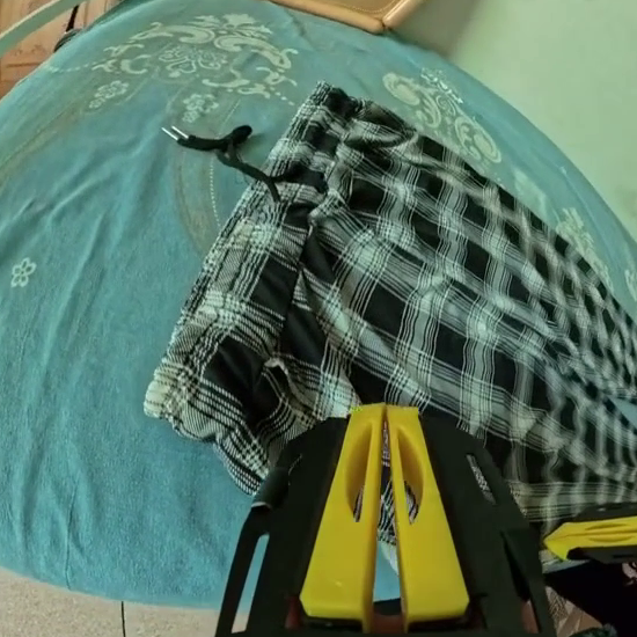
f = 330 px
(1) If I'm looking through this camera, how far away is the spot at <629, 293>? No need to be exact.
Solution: 574 mm
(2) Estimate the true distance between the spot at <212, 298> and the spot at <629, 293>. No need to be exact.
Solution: 892 mm
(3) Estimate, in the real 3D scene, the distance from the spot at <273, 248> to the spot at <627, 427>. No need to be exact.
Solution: 615 mm
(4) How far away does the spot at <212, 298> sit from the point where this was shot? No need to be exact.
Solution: 208 mm
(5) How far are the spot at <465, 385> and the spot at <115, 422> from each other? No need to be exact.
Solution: 271 mm
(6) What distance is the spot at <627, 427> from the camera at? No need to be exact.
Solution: 373 mm
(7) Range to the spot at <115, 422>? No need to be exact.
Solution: 171 mm
